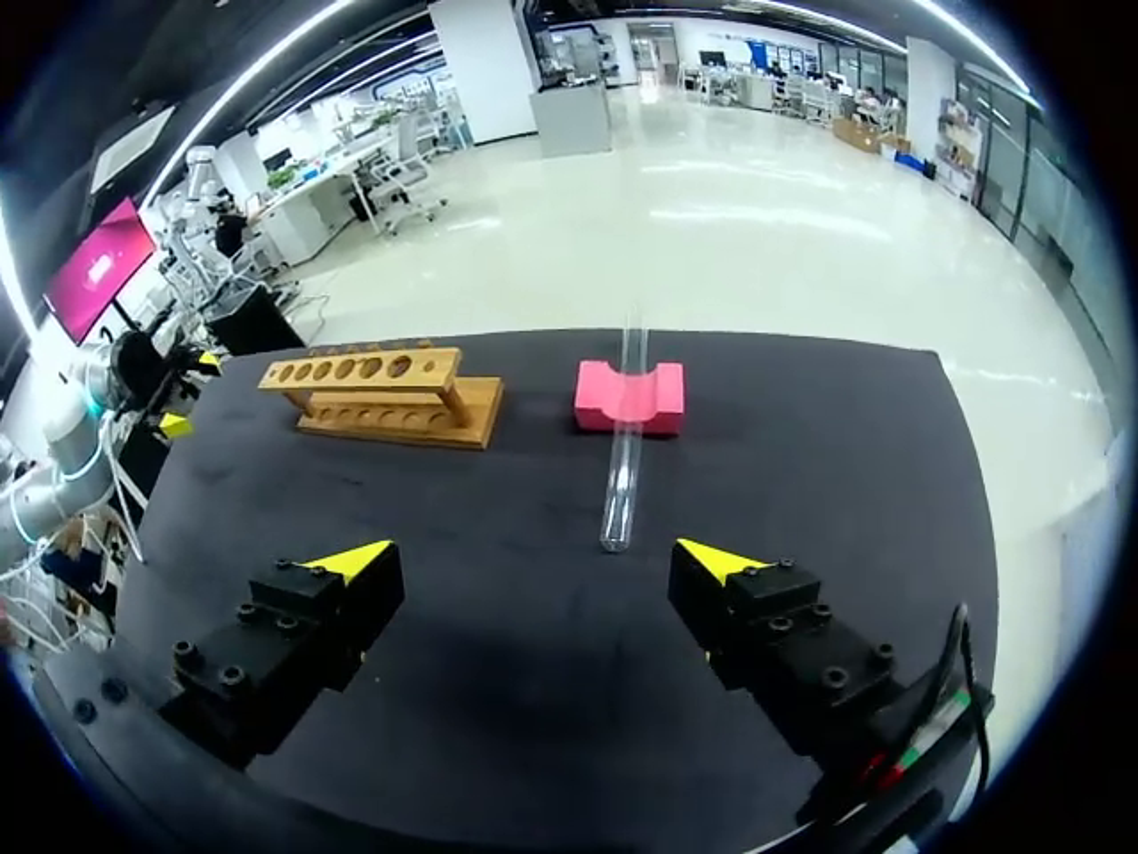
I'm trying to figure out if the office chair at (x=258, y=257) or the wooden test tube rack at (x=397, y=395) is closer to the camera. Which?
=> The wooden test tube rack.
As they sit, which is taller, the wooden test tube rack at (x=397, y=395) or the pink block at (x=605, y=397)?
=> The wooden test tube rack.
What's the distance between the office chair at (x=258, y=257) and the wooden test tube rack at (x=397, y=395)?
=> Roughly 410.1 centimetres.
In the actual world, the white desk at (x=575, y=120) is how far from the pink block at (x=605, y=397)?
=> Roughly 372.4 centimetres.
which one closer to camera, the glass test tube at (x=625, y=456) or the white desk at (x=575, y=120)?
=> The glass test tube.
